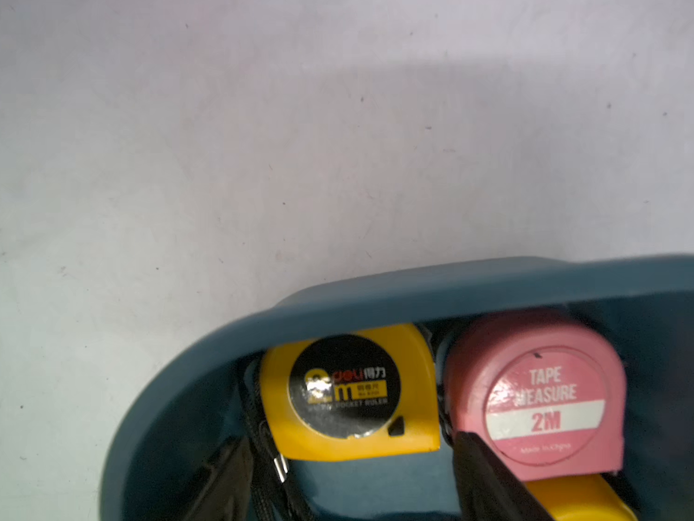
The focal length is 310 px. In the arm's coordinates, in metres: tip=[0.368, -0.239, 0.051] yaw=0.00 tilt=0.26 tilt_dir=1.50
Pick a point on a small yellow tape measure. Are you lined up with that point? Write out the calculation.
Small yellow tape measure: at (348, 389)
Spot straight below the gripper: (338, 435)
Error right in the picture ≈ 0.003 m
Error up in the picture ≈ 0.016 m
Picture right, in the arm's axes = (cos(yaw), sin(yaw)) = (cos(0.00), sin(0.00)) = (1.000, 0.000)
Picture up, in the arm's axes = (-sin(yaw), cos(yaw)) = (0.000, 1.000)
Move = error right × picture right + error up × picture up = 0.003 × (1.000, 0.000) + 0.016 × (0.000, 1.000) = (0.003, 0.016) m
Target = tip + move = (0.368, -0.239) + (0.003, 0.016) = (0.371, -0.223) m
Length of the move = √(0.003² + 0.016²) = 0.016 m
Lined up (within 0.02 m)? 0.016 < 0.02, so yes
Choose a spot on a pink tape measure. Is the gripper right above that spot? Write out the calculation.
Pink tape measure: at (533, 381)
Spot straight below the gripper: (338, 435)
Error right in the picture ≈ 0.064 m
Error up in the picture ≈ 0.014 m
Picture right, in the arm's axes = (cos(yaw), sin(yaw)) = (cos(0.00), sin(0.00)) = (1.000, 0.000)
Picture up, in the arm's axes = (-sin(yaw), cos(yaw)) = (0.000, 1.000)
Move = error right × picture right + error up × picture up = 0.064 × (1.000, 0.000) + 0.014 × (0.000, 1.000) = (0.064, 0.014) m
Target = tip + move = (0.368, -0.239) + (0.064, 0.014) = (0.432, -0.225) m
Length of the move = √(0.064² + 0.014²) = 0.066 m
Lined up (within 0.02 m)? 0.066 ≥ 0.02, so no
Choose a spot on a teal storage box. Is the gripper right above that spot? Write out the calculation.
Teal storage box: at (678, 451)
Spot straight below the gripper: (338, 435)
Error right in the picture ≈ 0.111 m
Error up in the picture ≈ -0.007 m
Picture right, in the arm's axes = (cos(yaw), sin(yaw)) = (cos(0.00), sin(0.00)) = (1.000, 0.000)
Picture up, in the arm's axes = (-sin(yaw), cos(yaw)) = (0.000, 1.000)
Move = error right × picture right + error up × picture up = 0.111 × (1.000, 0.000) + (-0.007) × (0.000, 1.000) = (0.111, -0.007) m
Target = tip + move = (0.368, -0.239) + (0.111, -0.007) = (0.479, -0.246) m
Length of the move = √(0.111² + (-0.007)²) = 0.111 m
Lined up (within 0.02 m)? 0.111 ≥ 0.02, so no
